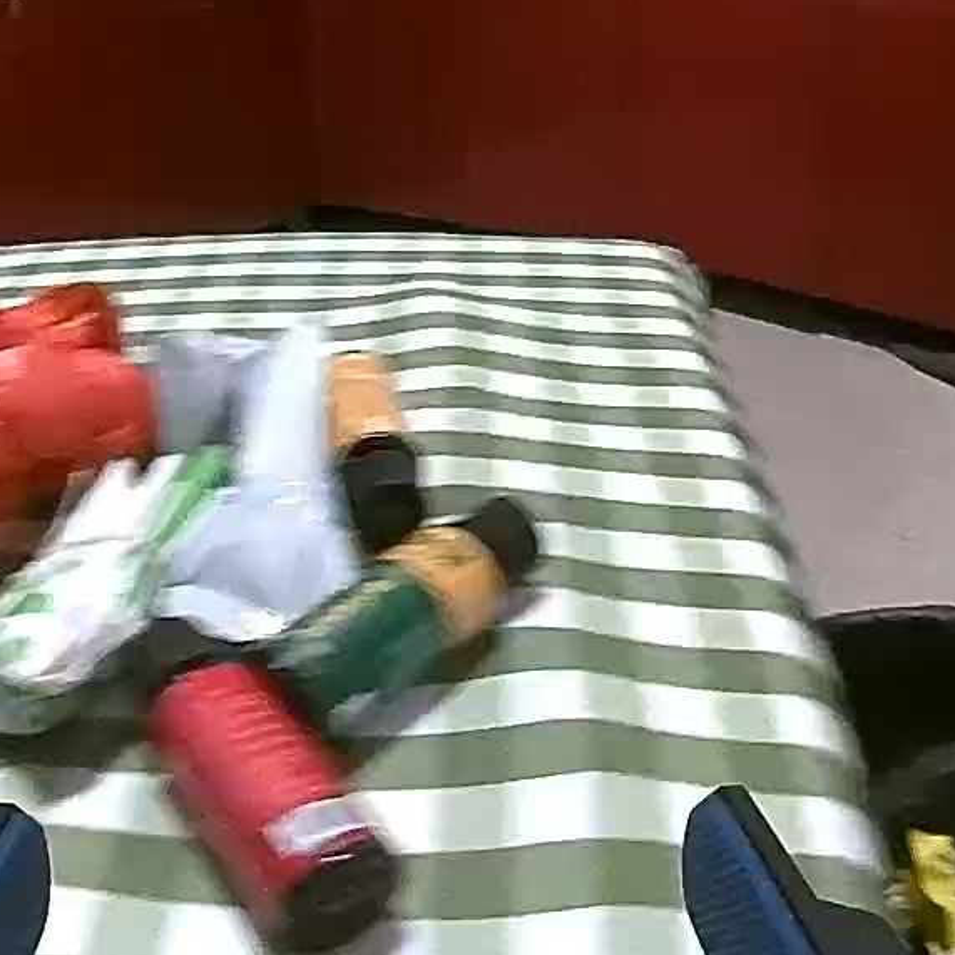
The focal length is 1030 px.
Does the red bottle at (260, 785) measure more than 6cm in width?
No

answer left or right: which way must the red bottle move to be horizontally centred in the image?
Right

